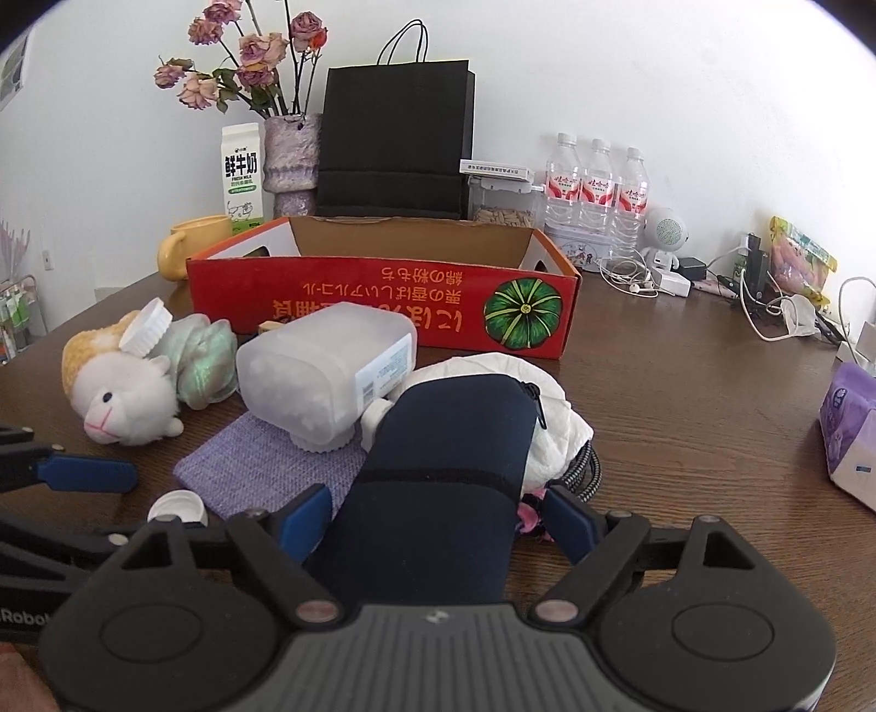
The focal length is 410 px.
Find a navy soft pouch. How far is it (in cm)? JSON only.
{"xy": [424, 527], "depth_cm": 11.5}
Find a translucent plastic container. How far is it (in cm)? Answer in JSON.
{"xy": [308, 377], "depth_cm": 17.7}
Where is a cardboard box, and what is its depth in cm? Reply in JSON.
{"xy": [476, 285], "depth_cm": 28.6}
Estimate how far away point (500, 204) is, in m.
0.58
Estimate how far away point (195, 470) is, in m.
0.18
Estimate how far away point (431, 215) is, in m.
0.61
